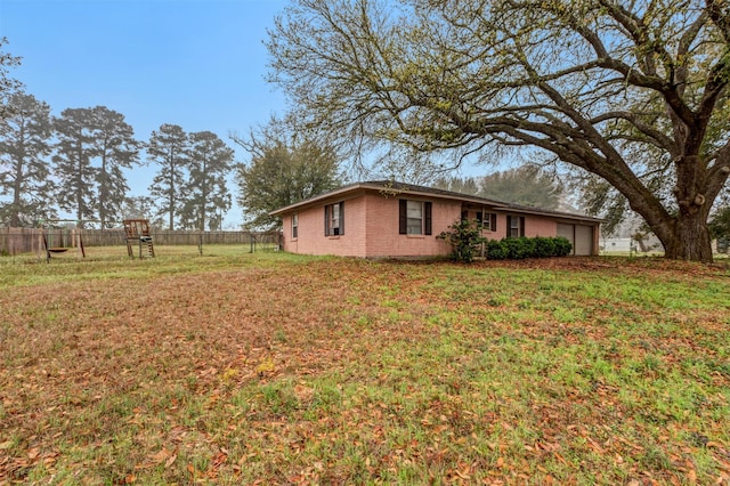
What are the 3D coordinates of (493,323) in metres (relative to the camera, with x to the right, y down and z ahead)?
(1.73, 1.08, 4.27)

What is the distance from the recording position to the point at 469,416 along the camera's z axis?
2.26 meters

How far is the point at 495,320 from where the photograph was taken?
4406mm

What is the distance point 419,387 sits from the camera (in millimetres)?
2654

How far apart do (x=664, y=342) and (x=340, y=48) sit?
9159mm

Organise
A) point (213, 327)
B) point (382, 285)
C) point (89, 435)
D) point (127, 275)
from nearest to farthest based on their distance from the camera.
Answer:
point (89, 435)
point (213, 327)
point (382, 285)
point (127, 275)

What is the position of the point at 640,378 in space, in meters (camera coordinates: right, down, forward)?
(2.46, 1.21, 2.84)

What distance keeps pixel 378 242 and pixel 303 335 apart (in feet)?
24.6

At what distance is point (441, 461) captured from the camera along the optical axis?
1.84 m

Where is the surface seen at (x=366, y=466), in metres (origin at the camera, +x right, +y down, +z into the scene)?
(0.01, 1.27, 1.81)

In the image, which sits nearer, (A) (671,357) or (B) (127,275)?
(A) (671,357)

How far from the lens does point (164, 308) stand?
490 cm

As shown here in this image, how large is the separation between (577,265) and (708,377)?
8.72 m

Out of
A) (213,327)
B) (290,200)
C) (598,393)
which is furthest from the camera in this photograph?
(290,200)

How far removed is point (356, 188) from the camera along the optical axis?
10.4 meters

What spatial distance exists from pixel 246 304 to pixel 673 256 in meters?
13.7

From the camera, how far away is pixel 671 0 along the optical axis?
5.89 metres

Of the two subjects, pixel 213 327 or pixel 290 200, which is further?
pixel 290 200

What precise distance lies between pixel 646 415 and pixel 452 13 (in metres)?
8.51

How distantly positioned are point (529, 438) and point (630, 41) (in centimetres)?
1036

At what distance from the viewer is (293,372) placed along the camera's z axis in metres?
2.95

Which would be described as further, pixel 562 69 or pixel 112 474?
pixel 562 69

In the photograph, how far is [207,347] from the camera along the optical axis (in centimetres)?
350
